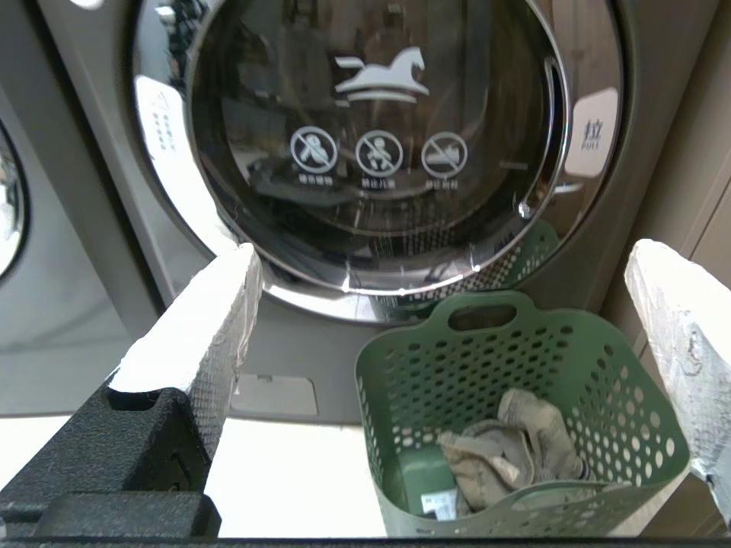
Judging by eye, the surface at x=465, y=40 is 49.1 cm from the camera.
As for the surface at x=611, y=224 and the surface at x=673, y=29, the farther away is the surface at x=611, y=224.
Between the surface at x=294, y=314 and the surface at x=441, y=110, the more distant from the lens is the surface at x=294, y=314.
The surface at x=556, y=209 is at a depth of 60.1 cm.
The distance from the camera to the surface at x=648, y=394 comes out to 64.4 cm.
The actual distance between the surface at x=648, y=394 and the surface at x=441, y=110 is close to 46.6 cm.
